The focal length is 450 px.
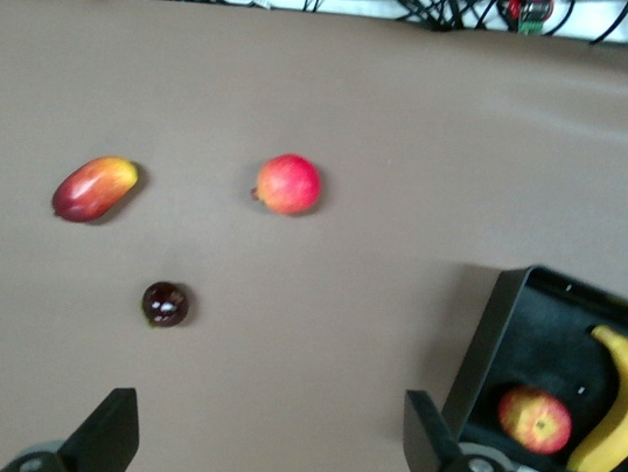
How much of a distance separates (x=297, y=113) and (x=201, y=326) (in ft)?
1.044

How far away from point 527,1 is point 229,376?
2.047ft

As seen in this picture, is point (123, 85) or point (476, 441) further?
point (123, 85)

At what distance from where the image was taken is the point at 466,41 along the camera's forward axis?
0.605 m

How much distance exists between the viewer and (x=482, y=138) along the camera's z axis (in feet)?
1.969

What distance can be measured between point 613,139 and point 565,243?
0.146 meters

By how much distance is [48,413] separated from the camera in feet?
2.054

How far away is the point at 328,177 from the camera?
24.02 inches

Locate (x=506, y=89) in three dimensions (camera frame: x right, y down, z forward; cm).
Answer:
(25.1, -19.2, 60.0)

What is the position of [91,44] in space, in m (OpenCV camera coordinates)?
(-0.318, -0.273, 0.635)

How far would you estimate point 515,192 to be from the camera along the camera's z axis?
0.596m

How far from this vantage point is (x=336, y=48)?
0.615 metres

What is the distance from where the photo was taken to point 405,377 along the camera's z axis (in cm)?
59.8

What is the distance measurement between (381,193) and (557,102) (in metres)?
0.256

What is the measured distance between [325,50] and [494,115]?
0.788 ft

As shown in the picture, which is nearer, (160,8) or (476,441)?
(476,441)

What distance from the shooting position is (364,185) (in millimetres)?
607

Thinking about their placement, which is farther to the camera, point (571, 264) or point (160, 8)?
point (160, 8)

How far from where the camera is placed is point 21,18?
0.641 metres

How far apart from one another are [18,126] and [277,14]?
0.405 m

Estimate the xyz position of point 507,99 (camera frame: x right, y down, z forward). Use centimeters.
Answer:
(25.2, -17.8, 60.0)
